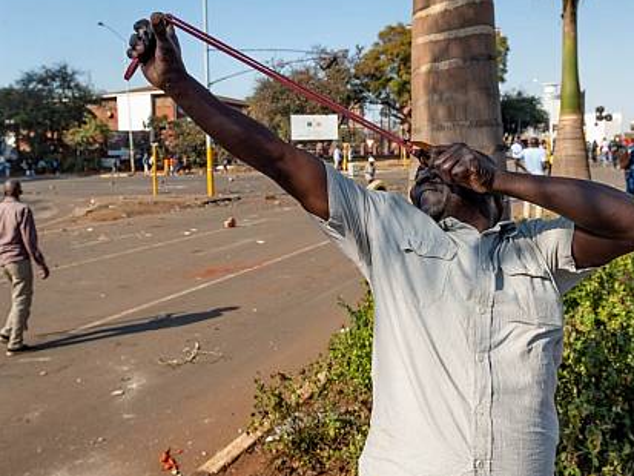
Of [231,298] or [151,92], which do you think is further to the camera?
[151,92]

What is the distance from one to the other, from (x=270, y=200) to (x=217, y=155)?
2810 cm

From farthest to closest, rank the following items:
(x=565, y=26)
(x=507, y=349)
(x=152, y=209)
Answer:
(x=152, y=209)
(x=565, y=26)
(x=507, y=349)

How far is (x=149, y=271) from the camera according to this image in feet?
34.8

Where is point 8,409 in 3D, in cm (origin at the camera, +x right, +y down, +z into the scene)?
(-223, 124, 523)

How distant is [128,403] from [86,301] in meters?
3.64

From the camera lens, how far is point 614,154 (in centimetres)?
3932

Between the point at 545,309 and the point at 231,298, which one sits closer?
the point at 545,309

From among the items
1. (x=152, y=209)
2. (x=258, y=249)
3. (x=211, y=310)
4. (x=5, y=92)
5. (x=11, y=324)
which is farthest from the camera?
(x=5, y=92)

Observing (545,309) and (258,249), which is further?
(258,249)

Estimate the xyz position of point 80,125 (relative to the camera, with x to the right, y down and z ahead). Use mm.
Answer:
(-18883, -9021, 57507)

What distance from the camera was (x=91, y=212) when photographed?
19355 mm

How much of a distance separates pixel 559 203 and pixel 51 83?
60.5 m

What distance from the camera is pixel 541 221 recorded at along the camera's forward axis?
1916mm

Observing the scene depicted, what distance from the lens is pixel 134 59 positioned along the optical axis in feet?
5.93

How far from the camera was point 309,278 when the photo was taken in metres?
9.59

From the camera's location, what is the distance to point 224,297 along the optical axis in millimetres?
8641

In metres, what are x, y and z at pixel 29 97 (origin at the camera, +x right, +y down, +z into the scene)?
(-22.26, -10.90, 55.94)

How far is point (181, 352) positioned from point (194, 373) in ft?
1.98

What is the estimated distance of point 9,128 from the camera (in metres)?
56.1

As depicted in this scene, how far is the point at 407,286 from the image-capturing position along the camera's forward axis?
1.77 m

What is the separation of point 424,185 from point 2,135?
6046cm

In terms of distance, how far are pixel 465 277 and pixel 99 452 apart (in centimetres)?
345
